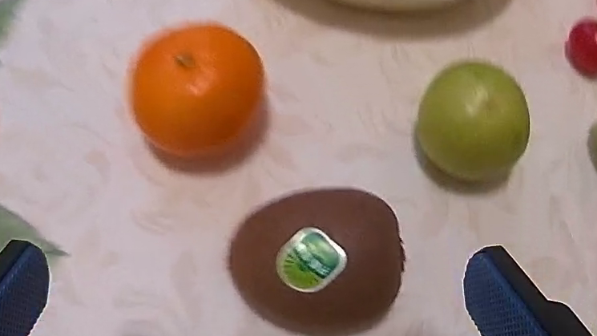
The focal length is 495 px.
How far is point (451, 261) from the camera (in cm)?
19.3
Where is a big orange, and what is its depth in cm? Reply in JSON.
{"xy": [197, 87], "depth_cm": 19.1}
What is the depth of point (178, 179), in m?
0.21
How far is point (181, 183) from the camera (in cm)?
21.3
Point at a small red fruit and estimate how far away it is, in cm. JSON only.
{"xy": [591, 48], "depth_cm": 23.8}
